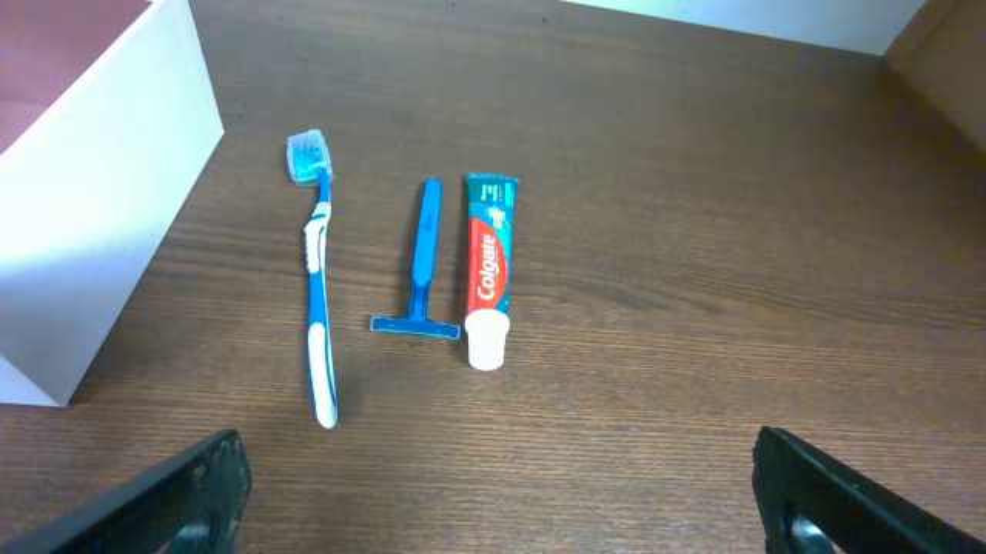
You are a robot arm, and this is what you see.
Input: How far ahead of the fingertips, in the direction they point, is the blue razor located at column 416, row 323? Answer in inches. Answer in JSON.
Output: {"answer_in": 5.8}
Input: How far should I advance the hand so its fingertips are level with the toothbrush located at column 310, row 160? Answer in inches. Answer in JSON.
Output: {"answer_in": 9.2}
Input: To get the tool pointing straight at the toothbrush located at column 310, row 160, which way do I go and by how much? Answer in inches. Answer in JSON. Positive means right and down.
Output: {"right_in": -4.3, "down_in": -0.3}
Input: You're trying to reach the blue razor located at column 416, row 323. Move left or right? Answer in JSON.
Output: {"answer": "left"}
